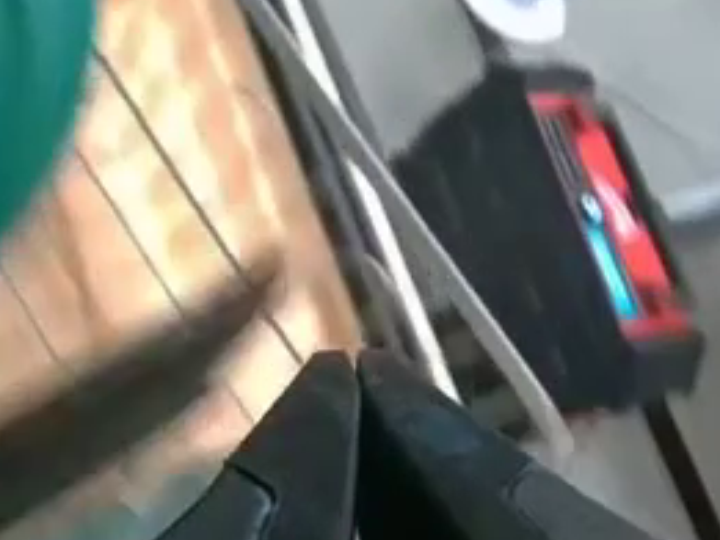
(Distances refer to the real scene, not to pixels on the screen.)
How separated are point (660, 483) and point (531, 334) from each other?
52.0 cm

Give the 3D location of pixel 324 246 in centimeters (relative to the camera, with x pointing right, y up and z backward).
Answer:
(-2.0, 1.3, -47.9)

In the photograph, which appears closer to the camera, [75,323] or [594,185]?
[75,323]

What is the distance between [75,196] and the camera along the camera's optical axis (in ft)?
1.39

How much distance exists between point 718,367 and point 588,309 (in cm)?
73.3

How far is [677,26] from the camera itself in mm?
2298

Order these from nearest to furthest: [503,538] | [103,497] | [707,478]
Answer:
[503,538] → [103,497] → [707,478]

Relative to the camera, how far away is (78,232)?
16.37 inches

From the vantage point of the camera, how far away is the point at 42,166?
0.32 metres

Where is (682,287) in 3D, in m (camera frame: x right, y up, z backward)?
(0.449, -0.023, -1.298)

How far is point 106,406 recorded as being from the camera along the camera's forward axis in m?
0.39

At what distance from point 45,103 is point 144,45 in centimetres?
18.0

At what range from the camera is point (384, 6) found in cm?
181.9

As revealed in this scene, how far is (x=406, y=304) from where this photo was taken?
47.2 centimetres

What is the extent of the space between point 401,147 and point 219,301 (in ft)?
4.17

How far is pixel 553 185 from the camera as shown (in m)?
1.28

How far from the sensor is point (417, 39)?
1826mm

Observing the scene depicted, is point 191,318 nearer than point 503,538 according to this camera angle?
No

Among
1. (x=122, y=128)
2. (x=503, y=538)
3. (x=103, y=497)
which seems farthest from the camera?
(x=122, y=128)

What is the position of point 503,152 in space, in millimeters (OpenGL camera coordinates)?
(210, 176, -1354)

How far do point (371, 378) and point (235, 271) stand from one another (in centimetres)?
35.9

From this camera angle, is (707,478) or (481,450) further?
(707,478)

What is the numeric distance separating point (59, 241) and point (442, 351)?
20.4 cm
